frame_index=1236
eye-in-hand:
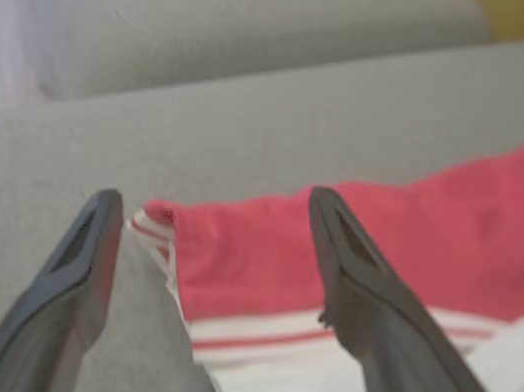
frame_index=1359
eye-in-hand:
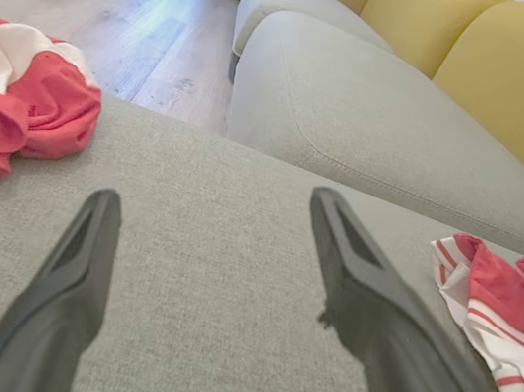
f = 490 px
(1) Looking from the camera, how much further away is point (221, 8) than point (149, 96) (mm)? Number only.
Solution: 1557
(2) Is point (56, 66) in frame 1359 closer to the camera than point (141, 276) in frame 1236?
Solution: no
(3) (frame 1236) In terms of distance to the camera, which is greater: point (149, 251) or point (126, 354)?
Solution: point (149, 251)
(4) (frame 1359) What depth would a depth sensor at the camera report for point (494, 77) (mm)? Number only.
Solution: 1351
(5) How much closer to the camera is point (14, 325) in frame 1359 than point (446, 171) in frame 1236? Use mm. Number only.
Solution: 222
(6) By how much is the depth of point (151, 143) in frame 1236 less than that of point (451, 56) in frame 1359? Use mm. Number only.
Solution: 1322
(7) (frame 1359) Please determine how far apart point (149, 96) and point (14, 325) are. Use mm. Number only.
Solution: 1371
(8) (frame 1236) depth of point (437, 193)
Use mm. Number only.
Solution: 266
